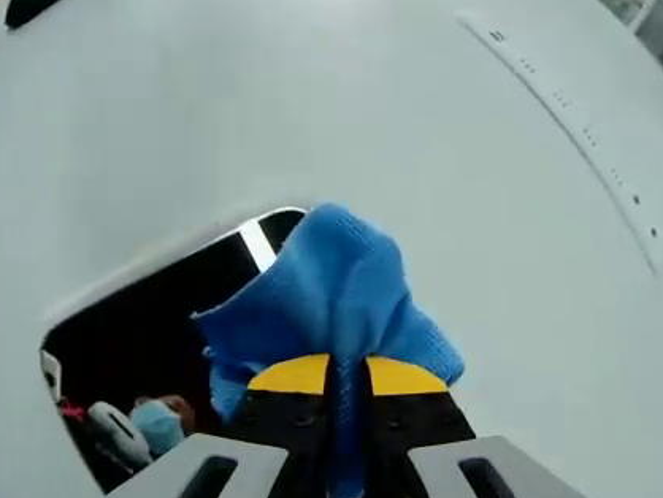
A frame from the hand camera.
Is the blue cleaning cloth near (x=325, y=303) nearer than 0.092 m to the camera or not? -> no
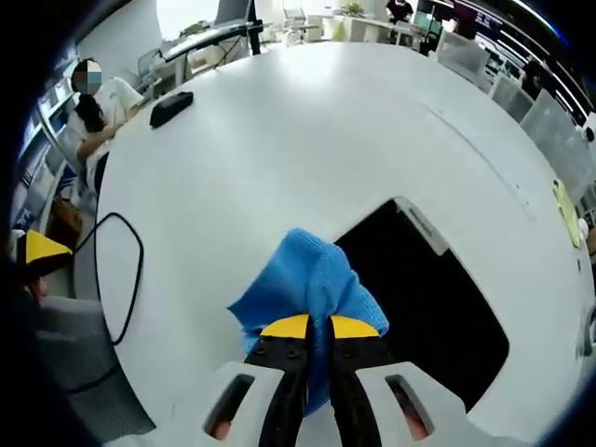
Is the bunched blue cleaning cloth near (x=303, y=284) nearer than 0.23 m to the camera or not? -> yes
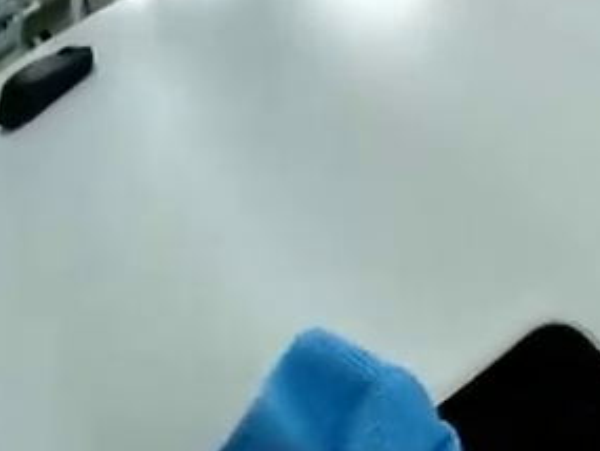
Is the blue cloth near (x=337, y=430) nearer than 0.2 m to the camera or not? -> yes
